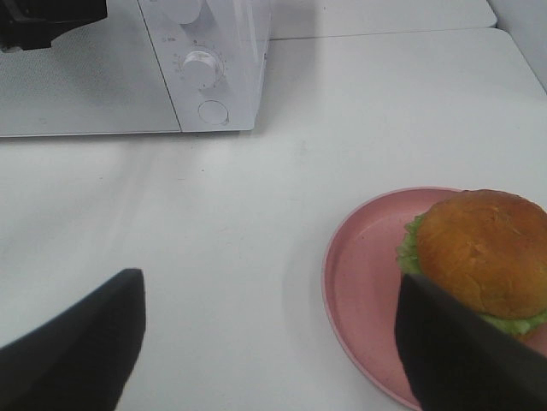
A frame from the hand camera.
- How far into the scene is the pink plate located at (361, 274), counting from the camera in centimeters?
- 38.8 cm
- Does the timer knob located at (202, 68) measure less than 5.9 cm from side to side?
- Yes
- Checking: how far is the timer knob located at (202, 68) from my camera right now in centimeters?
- 44.1 cm
